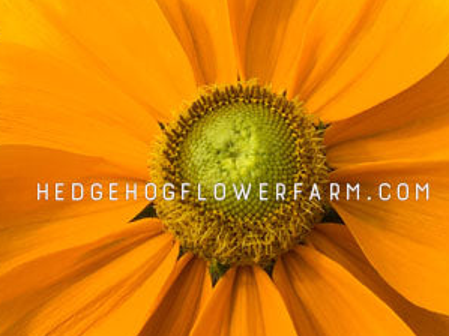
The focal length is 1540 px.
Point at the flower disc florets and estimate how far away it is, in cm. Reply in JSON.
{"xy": [241, 174], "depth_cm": 20.0}
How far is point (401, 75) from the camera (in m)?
0.199
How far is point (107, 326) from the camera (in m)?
0.201
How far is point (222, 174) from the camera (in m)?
0.201
